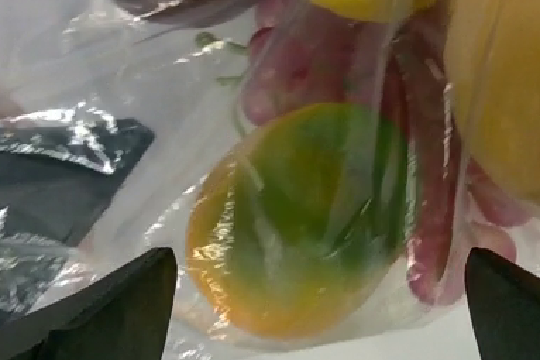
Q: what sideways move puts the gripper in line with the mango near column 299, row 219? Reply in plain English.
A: 6 millimeters to the left or so.
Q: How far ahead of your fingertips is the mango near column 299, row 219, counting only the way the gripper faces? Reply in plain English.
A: 13 millimeters from the fingertips.
